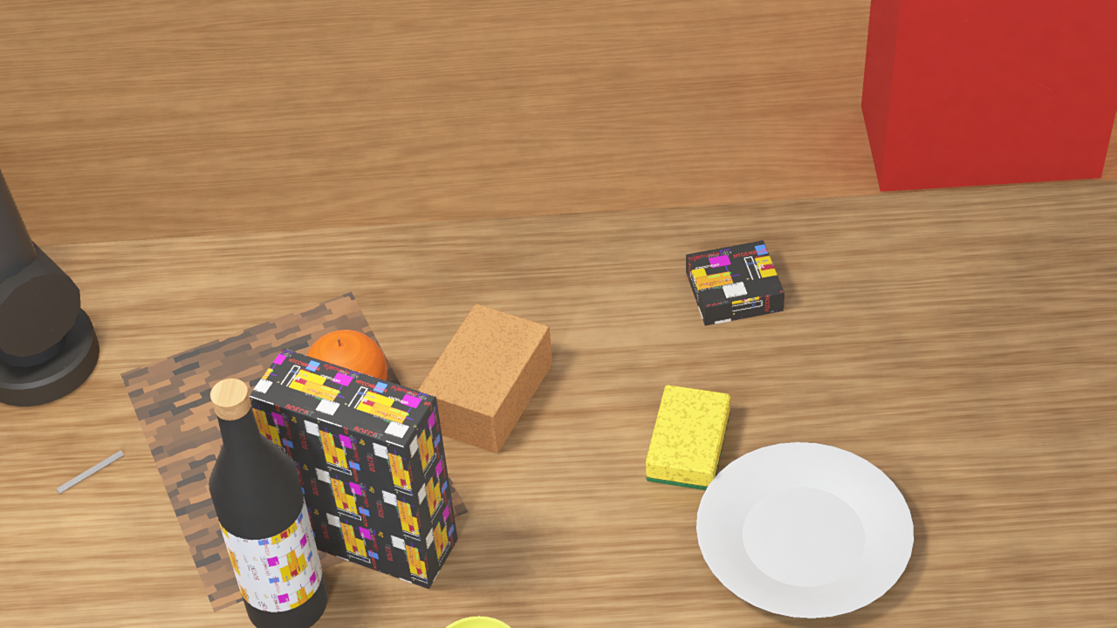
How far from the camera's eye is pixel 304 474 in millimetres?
1678

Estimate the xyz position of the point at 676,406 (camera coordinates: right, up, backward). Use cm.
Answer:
(11.6, -9.1, -182.7)

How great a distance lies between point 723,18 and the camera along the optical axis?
3.693 metres

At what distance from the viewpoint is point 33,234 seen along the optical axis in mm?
3374

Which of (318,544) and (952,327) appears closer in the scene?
(318,544)

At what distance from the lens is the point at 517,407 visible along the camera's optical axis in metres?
1.850

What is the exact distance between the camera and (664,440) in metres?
1.799

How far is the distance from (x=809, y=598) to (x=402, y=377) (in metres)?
0.485

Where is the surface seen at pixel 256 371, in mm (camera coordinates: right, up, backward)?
(-313, -59, -1927)

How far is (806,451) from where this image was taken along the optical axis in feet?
5.906

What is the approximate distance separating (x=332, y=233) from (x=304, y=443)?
467 mm

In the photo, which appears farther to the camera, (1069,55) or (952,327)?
(1069,55)

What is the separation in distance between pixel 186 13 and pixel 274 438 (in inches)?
90.90

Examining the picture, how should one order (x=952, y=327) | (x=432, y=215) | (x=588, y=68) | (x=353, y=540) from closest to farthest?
1. (x=353, y=540)
2. (x=952, y=327)
3. (x=432, y=215)
4. (x=588, y=68)

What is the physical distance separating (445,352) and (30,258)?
416mm

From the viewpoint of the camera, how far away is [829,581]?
5.619 ft

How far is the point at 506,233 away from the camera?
204.5cm
